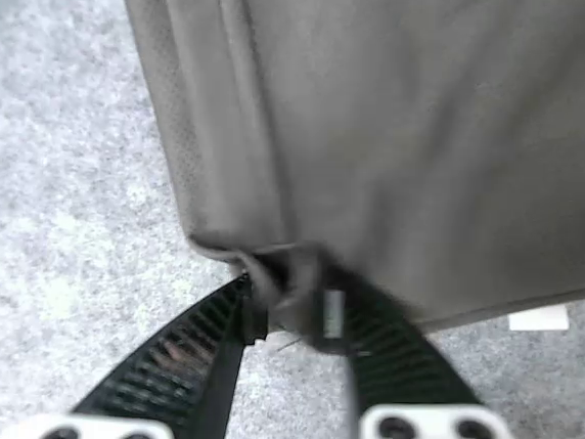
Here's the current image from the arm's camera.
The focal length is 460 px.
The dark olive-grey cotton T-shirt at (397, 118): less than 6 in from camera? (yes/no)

Yes.

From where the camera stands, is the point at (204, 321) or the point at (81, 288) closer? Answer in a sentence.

Of the point at (204, 321) and the point at (81, 288), the one in front from the camera's view is the point at (204, 321).

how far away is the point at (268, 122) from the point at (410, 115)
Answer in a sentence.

A straight line from the point at (410, 115) to the point at (268, 122) would be 1.4 in long.

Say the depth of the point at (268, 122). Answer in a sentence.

Measured from the camera, the point at (268, 122) is 4.4 in away.

